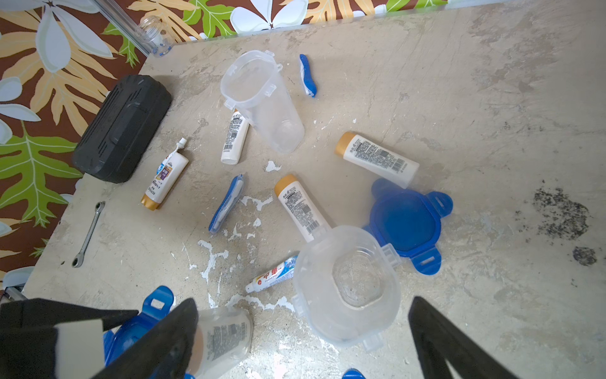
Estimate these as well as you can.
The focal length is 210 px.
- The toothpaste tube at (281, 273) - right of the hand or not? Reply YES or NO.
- NO.
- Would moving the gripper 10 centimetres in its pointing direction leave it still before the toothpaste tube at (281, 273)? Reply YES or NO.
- YES.
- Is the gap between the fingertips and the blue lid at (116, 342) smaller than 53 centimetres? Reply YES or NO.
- YES.
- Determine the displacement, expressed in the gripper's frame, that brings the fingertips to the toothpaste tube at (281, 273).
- 3.1 centimetres to the left; 15.0 centimetres down; 16.1 centimetres forward.
